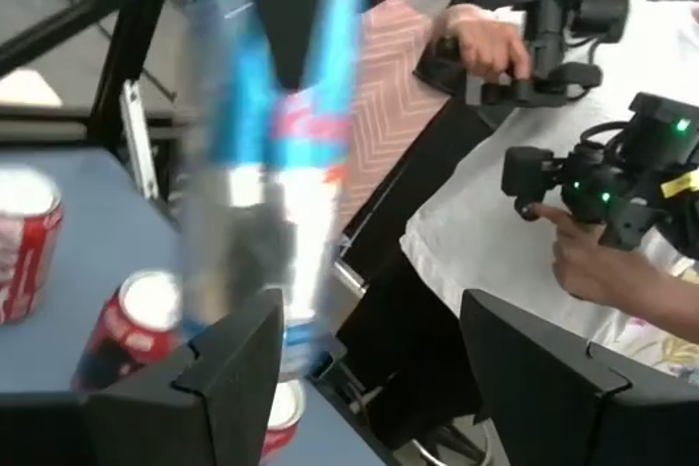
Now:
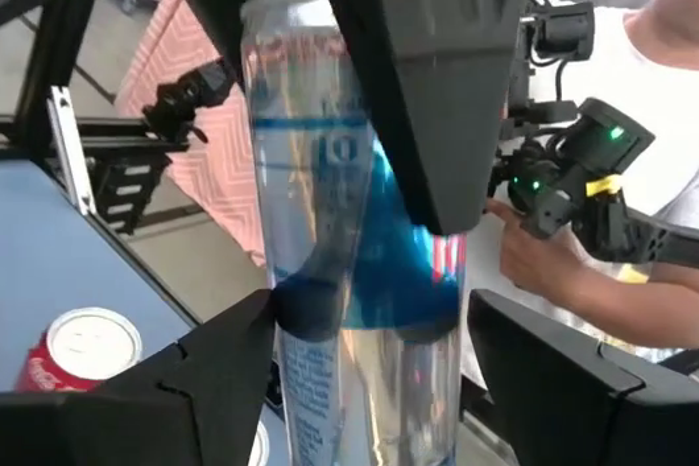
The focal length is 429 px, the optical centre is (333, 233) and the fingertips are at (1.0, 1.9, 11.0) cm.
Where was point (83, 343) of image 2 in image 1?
[151, 296]
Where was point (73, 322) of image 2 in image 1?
[142, 280]
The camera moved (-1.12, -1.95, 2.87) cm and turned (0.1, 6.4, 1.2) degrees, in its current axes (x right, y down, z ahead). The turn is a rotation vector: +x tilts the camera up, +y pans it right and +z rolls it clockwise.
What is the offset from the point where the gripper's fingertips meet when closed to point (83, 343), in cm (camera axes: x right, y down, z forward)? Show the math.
In image 1: (151, 296)
Lens distortion: small
Without the rotation = (151, 296) rotated by (-0.1, -6.4, -1.2) degrees = (93, 305)
Parallax in y = 305 - 343 = -38 px
Pixels from centre = 305 - 233 = 72 px
Depth = (focal length · move down - pixels from centre · move ahead) / parallax = (429 · (-1.95) - 72 · 2.87) / (-38) = (-836.55 - 206.64) / (-38) = -1043.19 / (-38) = 27.5 cm
Right of the camera ≈ -16.2 cm
Down from the camera ≈ 7.1 cm
Offset = (right, down, depth) - fingertips = (-16.2, 7.1, 27.5) - (1.0, 1.9, 11.0) = (-17.2, 5.2, 16.5) cm
Is that point where the fingertips would close? no
